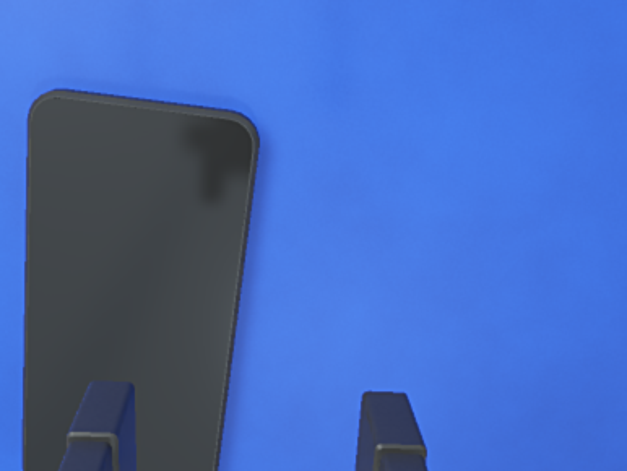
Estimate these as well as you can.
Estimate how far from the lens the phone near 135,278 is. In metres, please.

It's 0.241 m away.

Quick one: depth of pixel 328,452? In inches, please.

I'd say 10.9 in.

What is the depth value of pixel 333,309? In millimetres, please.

Pixel 333,309 sits about 256 mm away.

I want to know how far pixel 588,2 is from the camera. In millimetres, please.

It's about 224 mm away.

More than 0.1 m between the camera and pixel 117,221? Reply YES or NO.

YES

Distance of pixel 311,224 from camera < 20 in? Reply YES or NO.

YES

